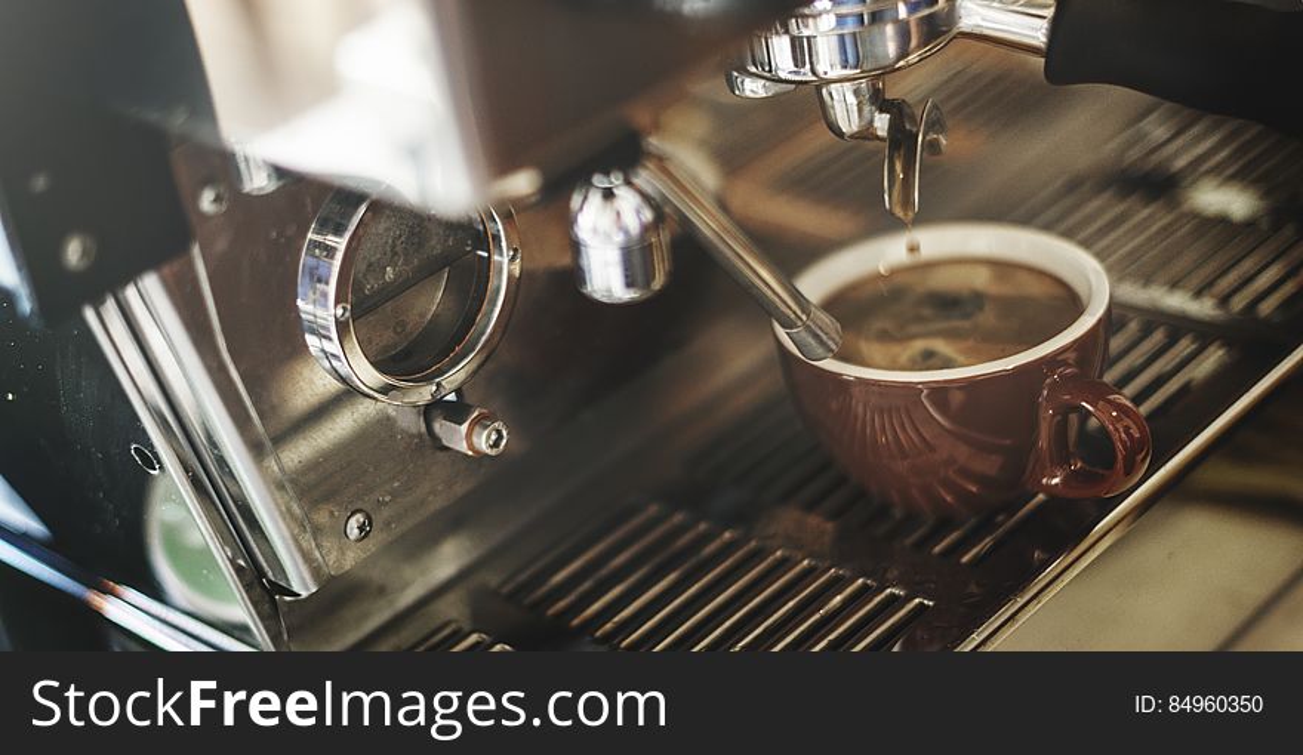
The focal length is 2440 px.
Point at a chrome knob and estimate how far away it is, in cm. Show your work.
Location: (618, 240)
Edges: (601, 173), (632, 302)
Span in pixels = √((632 - 601)² + (302 - 173)²) = 133 px
True span ≈ 3.6 cm
Distance = focal length · true span / span in pixels = 2440 · 3.6 / 133 = 66.0 cm
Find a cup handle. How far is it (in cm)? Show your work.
Location: (1114, 422)
Edges: (1074, 369), (1100, 496)
Span in pixels = √((1100 - 1074)² + (496 - 369)²) = 130 px
True span ≈ 3.9 cm
Distance = focal length · true span / span in pixels = 2440 · 3.9 / 130 = 73.2 cm
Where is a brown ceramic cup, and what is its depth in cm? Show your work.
Location: (976, 401)
Edges: (784, 369), (1139, 410)
Span in pixels = √((1139 - 784)² + (410 - 369)²) = 357 px
True span ≈ 10.9 cm
Distance = focal length · true span / span in pixels = 2440 · 10.9 / 357 = 74.5 cm
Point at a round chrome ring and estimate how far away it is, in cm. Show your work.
Location: (336, 307)
Edges: (298, 292), (505, 324)
Span in pixels = √((505 - 298)² + (324 - 292)²) = 209 px
True span ≈ 5.8 cm
Distance = focal length · true span / span in pixels = 2440 · 5.8 / 209 = 67.7 cm
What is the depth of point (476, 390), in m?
0.728
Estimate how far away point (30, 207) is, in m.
0.578
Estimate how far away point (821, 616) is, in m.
0.744
